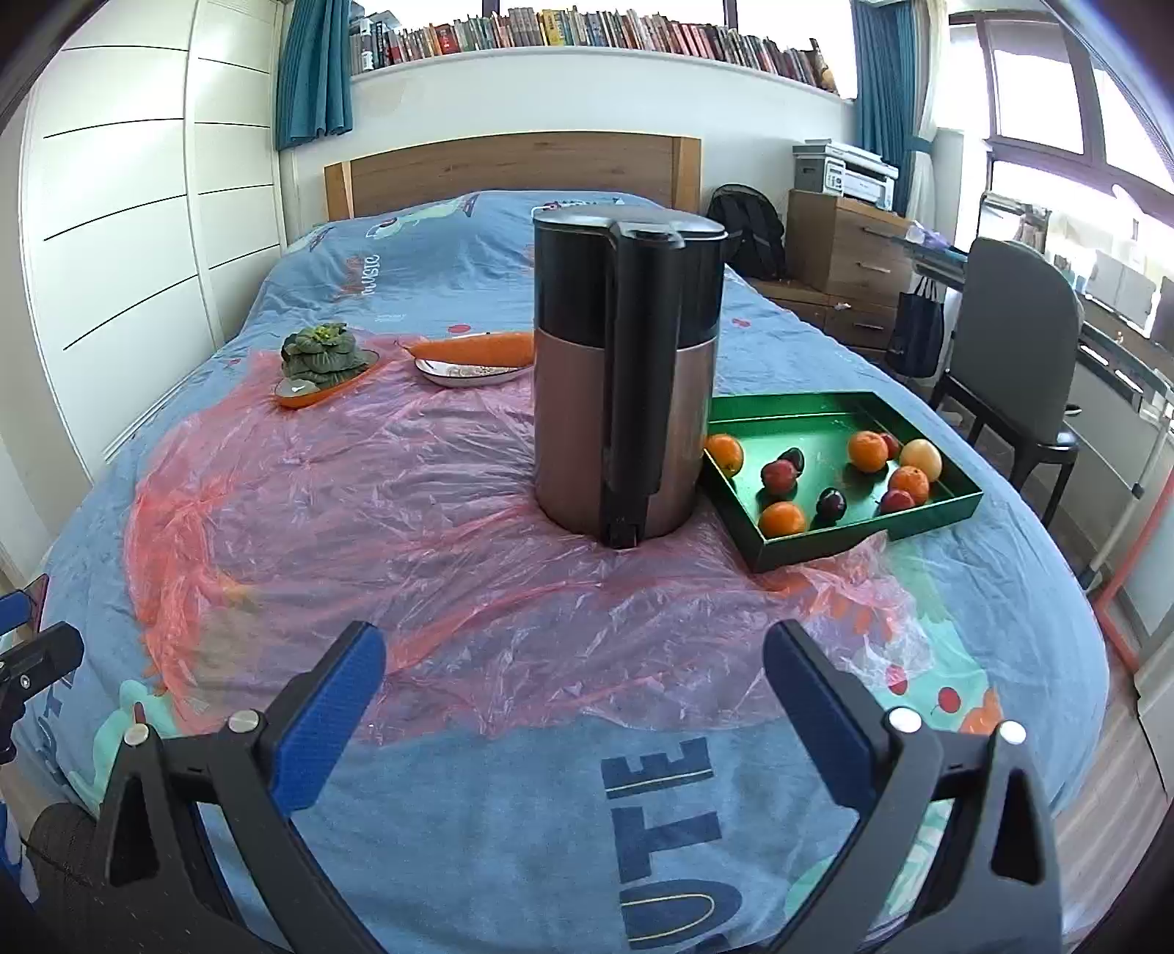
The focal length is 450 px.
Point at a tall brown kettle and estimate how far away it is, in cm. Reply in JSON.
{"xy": [625, 279], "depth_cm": 18.4}
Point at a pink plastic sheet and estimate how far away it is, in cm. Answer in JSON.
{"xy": [385, 501], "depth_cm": 37.6}
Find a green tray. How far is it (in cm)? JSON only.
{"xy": [768, 425], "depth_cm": 47.3}
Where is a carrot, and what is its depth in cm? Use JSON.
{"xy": [495, 349], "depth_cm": 56.9}
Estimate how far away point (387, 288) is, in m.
1.058
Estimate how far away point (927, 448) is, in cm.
36.8
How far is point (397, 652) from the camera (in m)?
0.257
